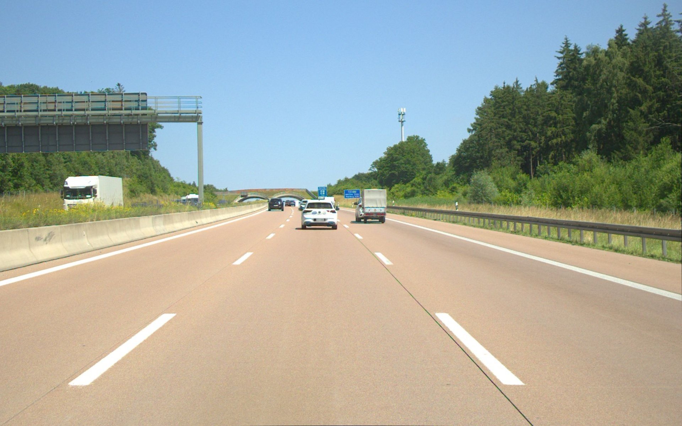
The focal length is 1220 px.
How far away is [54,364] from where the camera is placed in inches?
435

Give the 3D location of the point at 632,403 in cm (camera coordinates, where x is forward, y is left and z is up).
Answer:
(910, -219, -145)

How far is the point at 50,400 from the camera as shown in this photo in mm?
9095

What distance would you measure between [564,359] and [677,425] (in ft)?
11.1

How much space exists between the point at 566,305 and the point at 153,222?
101 feet

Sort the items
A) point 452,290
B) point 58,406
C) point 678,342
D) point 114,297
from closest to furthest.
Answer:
point 58,406
point 678,342
point 114,297
point 452,290

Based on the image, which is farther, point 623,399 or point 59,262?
point 59,262

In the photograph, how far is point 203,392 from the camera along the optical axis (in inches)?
376

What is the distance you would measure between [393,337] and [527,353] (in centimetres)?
177

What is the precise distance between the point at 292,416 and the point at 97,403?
5.18ft

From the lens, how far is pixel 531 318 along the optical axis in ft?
50.2

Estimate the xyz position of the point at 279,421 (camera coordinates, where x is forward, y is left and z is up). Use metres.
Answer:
(8.24, 0.40, -1.44)

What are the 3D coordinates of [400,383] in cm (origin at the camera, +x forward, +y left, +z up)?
(1001, -51, -143)

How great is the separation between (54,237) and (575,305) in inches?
628

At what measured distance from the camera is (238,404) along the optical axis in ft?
29.2

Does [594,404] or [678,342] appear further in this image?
[678,342]

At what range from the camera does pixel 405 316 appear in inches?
612

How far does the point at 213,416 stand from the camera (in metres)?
8.49

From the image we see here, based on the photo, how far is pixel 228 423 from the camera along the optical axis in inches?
323

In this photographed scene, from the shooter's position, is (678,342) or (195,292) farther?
(195,292)

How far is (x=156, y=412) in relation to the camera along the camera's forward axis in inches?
343

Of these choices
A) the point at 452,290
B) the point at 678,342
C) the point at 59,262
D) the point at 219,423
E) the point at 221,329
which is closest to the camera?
the point at 219,423

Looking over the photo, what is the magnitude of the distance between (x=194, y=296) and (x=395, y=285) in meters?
4.10
